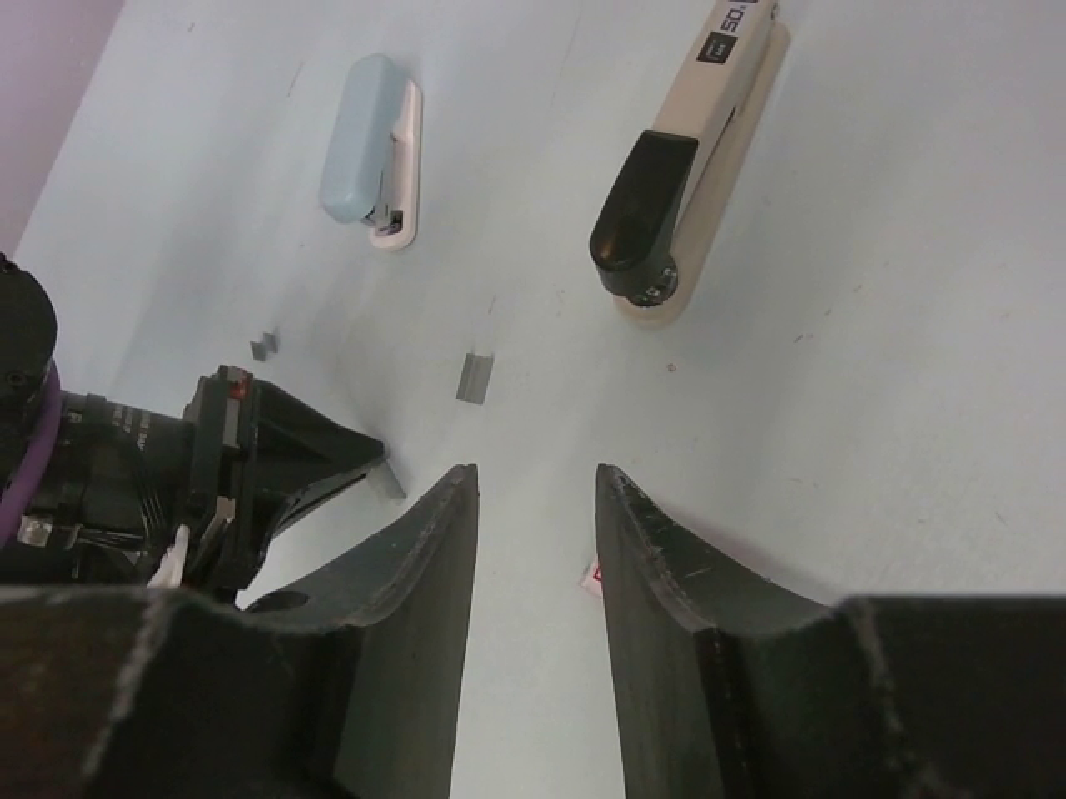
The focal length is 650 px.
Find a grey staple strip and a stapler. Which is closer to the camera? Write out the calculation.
Grey staple strip: pixel (478, 365), depth ≈ 34.6 cm
Stapler: pixel (657, 225), depth ≈ 25.4 cm
Compare the depths: 25.4 < 34.6
Closer to the camera: stapler
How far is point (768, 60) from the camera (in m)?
0.294
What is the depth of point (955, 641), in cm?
3.2
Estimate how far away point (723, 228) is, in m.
0.300
